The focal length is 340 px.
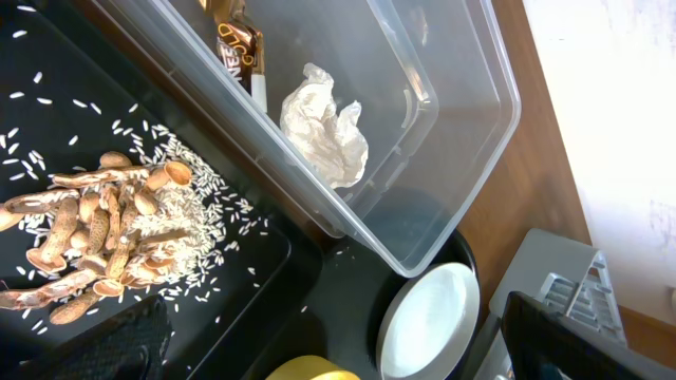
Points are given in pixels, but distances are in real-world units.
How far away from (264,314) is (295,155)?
6.90 inches

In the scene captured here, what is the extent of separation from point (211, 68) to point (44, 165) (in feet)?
0.430

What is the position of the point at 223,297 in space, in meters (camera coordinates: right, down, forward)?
(-0.094, 0.087, 0.280)

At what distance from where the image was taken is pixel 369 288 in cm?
38.0

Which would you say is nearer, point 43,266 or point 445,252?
point 43,266

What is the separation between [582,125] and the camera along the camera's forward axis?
0.554 m

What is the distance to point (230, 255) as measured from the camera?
0.276m

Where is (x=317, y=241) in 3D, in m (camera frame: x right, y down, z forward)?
(-0.020, 0.047, 0.317)

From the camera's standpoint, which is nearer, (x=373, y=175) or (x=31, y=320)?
(x=31, y=320)

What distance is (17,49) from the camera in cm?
18.3

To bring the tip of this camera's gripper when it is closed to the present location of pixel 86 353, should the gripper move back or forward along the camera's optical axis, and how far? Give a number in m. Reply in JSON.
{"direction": "back", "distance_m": 0.030}

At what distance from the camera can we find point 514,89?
0.941ft

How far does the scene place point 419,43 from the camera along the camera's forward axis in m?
0.321

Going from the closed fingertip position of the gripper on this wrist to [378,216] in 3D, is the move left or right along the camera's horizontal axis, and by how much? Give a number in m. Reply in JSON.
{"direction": "right", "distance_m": 0.039}

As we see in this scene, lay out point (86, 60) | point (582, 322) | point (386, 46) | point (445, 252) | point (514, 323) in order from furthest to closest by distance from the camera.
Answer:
1. point (582, 322)
2. point (445, 252)
3. point (386, 46)
4. point (86, 60)
5. point (514, 323)

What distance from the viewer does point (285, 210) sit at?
0.968ft

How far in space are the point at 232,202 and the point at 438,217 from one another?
0.163 meters

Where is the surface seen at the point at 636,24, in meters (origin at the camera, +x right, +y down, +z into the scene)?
(0.346, -0.193, 0.395)

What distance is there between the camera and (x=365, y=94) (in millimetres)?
322

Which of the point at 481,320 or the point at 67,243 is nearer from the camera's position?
the point at 67,243

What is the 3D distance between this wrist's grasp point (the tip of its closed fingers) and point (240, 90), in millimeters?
109

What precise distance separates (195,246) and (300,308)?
4.88 inches

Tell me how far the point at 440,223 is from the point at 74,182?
250 millimetres

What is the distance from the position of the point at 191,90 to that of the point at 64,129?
3.00 inches

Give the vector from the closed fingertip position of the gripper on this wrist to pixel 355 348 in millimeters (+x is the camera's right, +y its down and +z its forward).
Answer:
(20, 145, 291)

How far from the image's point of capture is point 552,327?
0.075 m

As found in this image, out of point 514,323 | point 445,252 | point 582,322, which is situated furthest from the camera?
point 582,322
